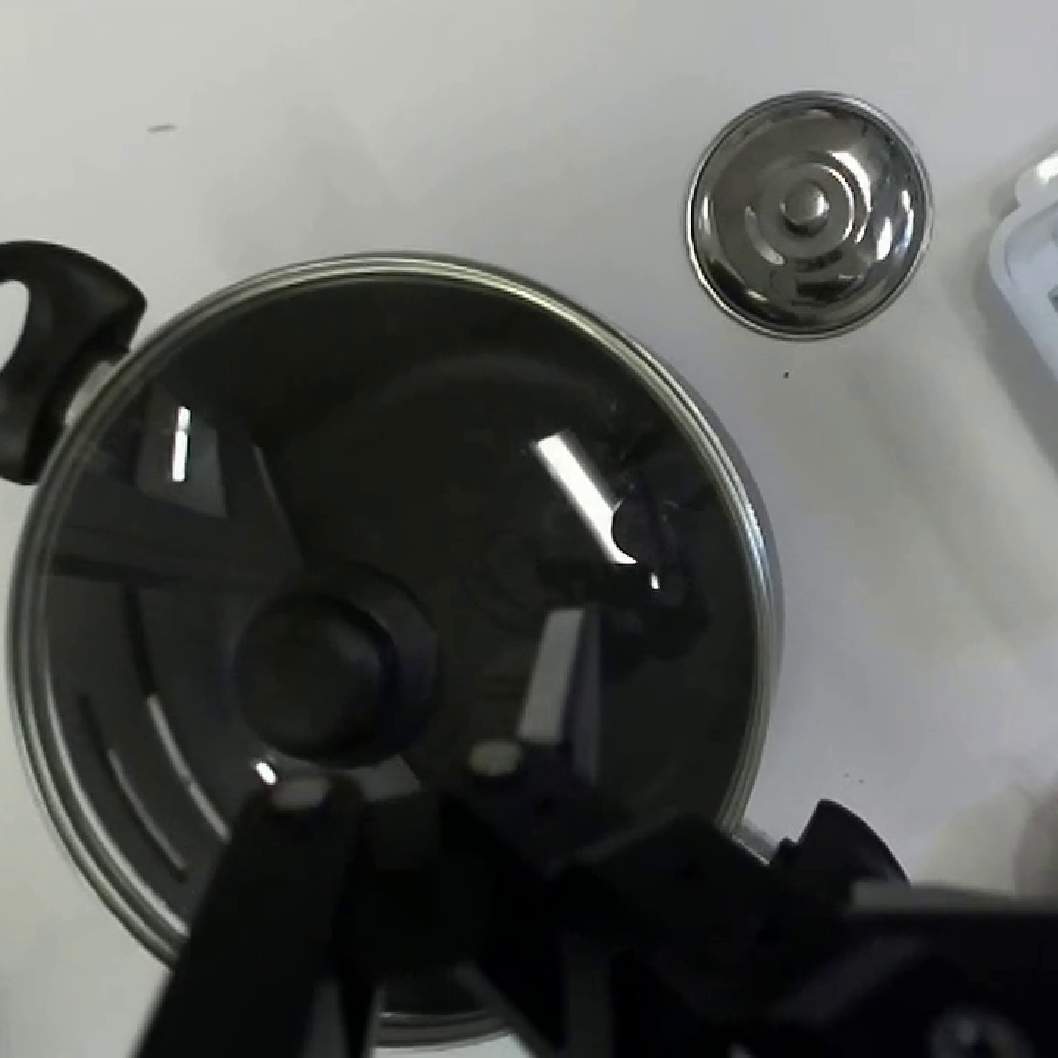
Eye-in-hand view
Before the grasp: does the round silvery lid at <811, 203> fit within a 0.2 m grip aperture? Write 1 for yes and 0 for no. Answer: 1
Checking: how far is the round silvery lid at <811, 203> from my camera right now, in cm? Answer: The camera is 41.7 cm from the round silvery lid at <811, 203>.
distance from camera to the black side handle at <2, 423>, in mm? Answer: The camera is 374 mm from the black side handle at <2, 423>.
